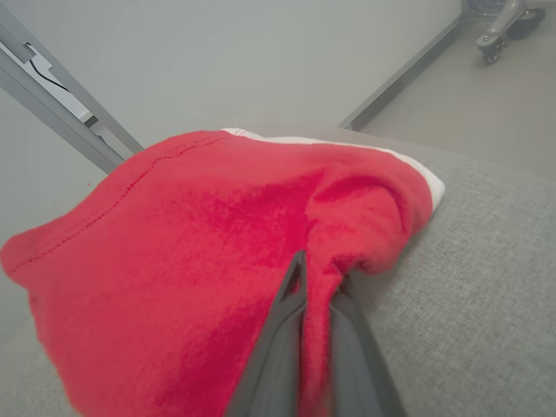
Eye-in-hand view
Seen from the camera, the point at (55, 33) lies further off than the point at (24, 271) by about 0.29m.
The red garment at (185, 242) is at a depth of 0.10m.
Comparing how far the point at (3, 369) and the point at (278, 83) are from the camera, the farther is the point at (278, 83).
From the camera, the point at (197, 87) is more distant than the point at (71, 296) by 0.42m.
